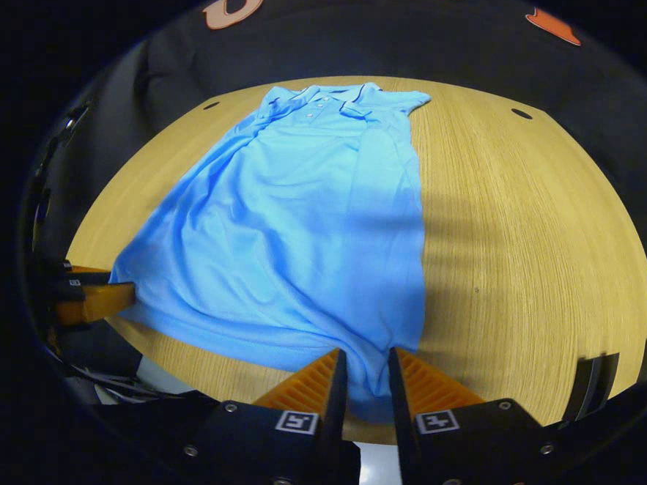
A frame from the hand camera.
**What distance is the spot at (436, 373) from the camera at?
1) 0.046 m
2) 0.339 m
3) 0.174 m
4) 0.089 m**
4

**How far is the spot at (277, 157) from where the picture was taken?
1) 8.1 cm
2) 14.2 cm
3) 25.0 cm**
3

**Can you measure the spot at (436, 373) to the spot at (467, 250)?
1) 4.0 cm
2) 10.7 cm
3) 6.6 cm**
2

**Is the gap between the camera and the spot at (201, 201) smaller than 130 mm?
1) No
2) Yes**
1

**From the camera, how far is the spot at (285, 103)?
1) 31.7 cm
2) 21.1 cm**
1

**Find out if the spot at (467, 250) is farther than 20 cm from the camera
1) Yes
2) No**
2

